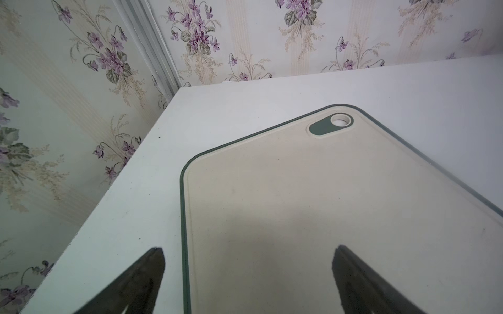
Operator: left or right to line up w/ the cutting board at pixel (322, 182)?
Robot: right
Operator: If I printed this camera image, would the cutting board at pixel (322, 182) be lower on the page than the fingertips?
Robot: no
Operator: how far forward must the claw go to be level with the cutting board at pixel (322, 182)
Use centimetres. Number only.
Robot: 11.0
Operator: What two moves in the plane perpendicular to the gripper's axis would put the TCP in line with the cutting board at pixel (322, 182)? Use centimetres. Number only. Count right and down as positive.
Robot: [8.6, 3.3]
